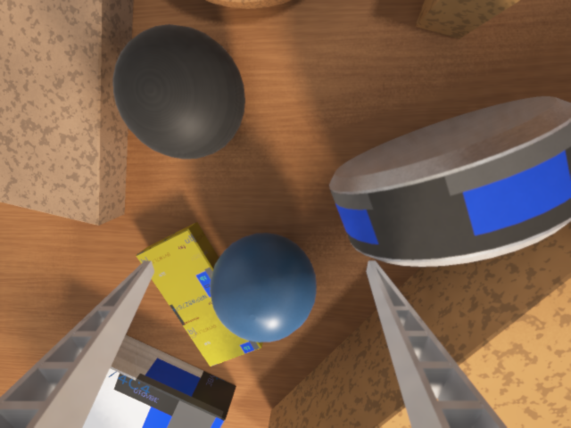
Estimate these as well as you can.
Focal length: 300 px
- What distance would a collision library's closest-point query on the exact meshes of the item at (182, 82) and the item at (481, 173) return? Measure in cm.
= 5
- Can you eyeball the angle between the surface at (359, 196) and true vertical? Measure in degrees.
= 40
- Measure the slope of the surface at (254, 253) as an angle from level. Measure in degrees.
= 62
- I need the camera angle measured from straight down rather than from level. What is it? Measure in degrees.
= 17
